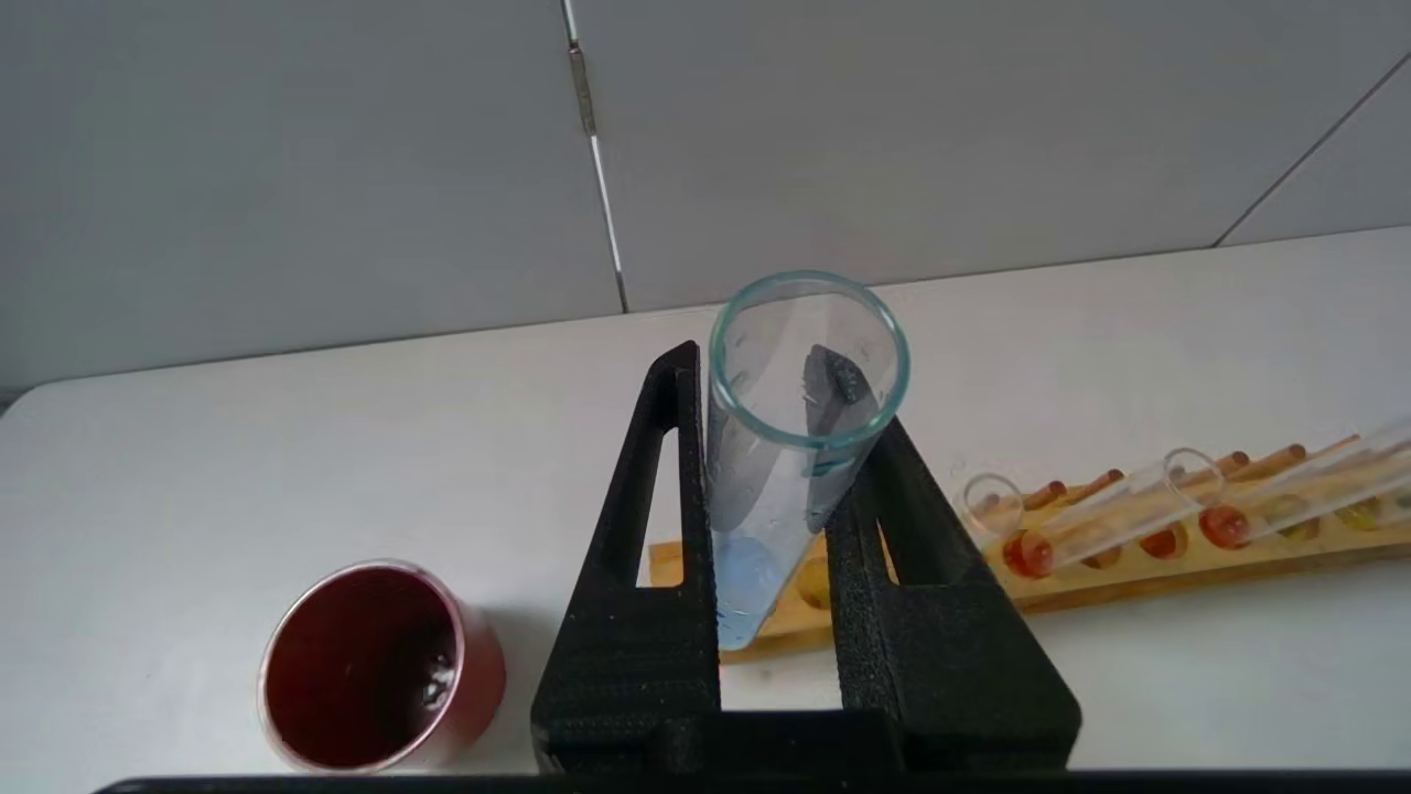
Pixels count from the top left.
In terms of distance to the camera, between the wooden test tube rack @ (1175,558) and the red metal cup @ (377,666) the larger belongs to the red metal cup.
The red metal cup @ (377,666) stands 4 inches high.
